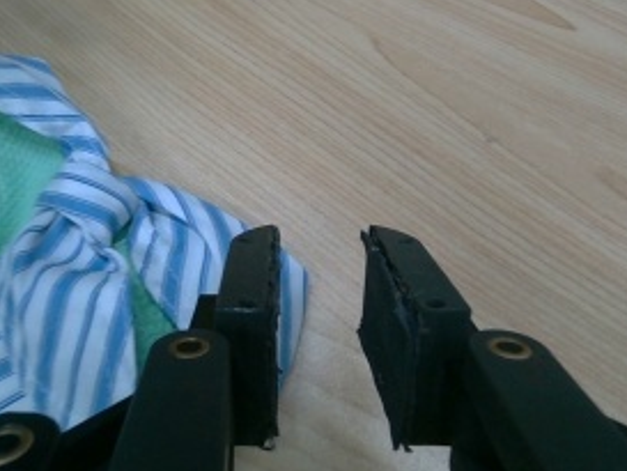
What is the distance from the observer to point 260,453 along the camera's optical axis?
0.418 ft

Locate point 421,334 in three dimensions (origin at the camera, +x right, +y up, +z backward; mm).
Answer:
(16, -15, -76)

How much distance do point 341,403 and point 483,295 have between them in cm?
5.2

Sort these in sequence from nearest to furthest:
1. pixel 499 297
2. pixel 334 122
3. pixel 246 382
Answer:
1. pixel 246 382
2. pixel 499 297
3. pixel 334 122

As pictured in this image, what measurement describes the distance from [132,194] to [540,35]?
0.16 metres

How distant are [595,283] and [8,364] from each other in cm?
16.4

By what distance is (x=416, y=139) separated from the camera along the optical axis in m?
0.17

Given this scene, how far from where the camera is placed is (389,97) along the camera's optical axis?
176mm

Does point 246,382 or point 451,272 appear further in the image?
point 451,272

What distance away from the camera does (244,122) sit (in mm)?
170

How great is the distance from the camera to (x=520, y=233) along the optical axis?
0.16 metres

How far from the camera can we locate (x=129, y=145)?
16.6 centimetres

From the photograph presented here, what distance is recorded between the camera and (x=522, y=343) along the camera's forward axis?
73 millimetres

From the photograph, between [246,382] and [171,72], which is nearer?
[246,382]

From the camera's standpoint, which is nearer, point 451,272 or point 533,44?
point 451,272

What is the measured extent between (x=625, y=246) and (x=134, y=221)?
0.475 ft

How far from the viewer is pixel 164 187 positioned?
144 mm

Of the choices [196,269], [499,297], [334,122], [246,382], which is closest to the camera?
[246,382]

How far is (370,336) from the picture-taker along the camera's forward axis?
10.3cm

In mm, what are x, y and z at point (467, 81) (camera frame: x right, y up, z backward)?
(54, 54, -180)

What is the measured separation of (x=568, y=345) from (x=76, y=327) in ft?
0.43

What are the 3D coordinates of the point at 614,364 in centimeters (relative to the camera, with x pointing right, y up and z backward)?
(8.1, -3.5, -14.0)

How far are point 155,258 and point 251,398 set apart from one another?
7.0cm
